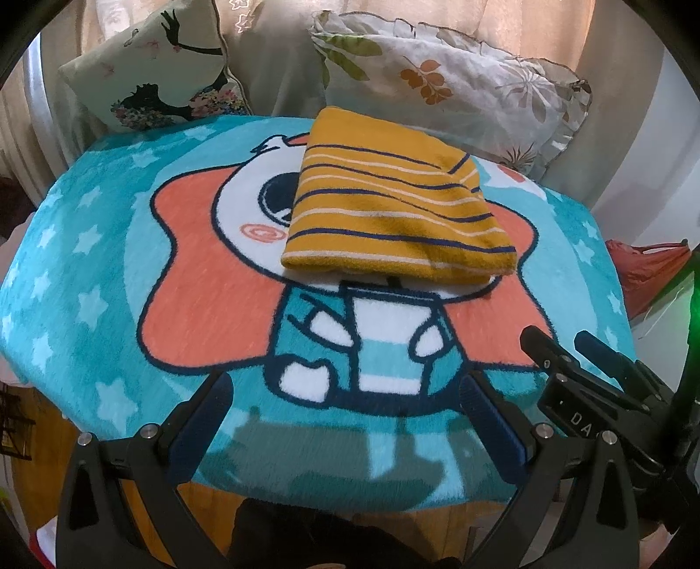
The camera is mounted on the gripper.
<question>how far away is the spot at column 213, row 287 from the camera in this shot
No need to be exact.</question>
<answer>0.22 metres</answer>
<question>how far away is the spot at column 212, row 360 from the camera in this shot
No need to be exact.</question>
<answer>0.19 metres</answer>
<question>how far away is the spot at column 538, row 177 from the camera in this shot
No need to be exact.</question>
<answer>0.41 metres</answer>
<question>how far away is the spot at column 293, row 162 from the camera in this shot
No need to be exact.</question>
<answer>0.31 metres</answer>
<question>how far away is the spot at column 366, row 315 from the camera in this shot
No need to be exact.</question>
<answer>0.23 metres</answer>
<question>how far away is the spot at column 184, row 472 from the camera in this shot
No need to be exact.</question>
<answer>0.06 metres</answer>
